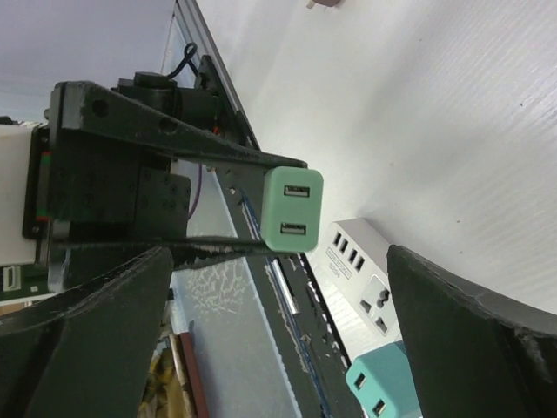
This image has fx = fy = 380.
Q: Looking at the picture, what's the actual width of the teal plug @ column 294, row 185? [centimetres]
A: To grasp the teal plug @ column 294, row 185, the gripper must open about 2.7 cm.
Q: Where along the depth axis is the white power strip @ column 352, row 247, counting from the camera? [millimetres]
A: Along the camera's viewing axis, the white power strip @ column 352, row 247 is 297 mm out.
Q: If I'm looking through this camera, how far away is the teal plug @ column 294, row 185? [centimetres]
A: The camera is separated from the teal plug @ column 294, row 185 by 17.2 cm.
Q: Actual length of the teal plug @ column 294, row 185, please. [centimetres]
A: The estimate for the length of the teal plug @ column 294, row 185 is 3.9 cm.
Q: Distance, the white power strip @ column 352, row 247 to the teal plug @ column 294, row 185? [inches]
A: The white power strip @ column 352, row 247 and the teal plug @ column 294, row 185 sit about 5.5 in from each other.
